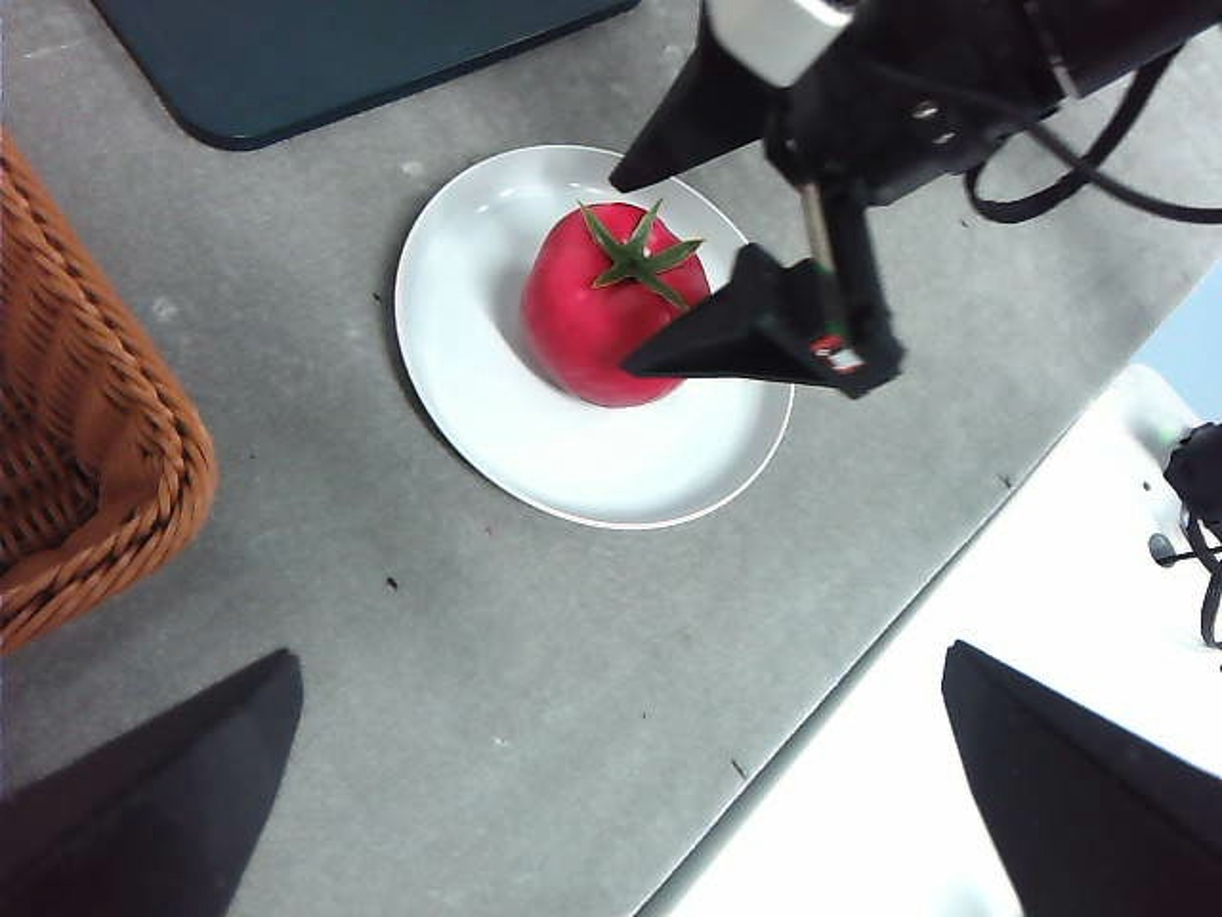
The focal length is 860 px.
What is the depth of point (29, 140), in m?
0.338
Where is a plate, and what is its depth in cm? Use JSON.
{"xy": [652, 467], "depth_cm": 38.9}
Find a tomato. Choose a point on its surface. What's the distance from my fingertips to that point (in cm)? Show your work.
Where the fingertips would meet: at (632, 667), depth ≈ 12.3 cm
Tomato: at (613, 277), depth ≈ 33.4 cm
Ahead = object depth − fingertip depth = 33.4 − 12.3 = 21.1 cm
Right of the fingertips ≈ -0.5 cm
Down from the fingertips ≈ -10.0 cm
Straight-line distance = √(ahead² + right² + down²) = √(21.1² + (-0.5)² + (-10.0)²) = 23.4 cm
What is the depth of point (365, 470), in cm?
34.5
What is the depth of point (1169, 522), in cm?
50.4
